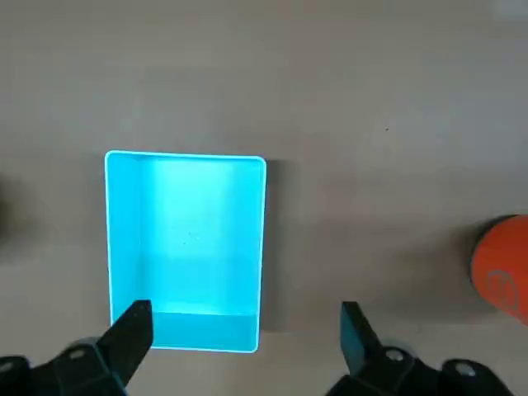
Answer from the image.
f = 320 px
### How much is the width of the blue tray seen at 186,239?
Approximately 262 millimeters.

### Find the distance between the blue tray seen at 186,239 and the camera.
Approximately 594 millimeters.

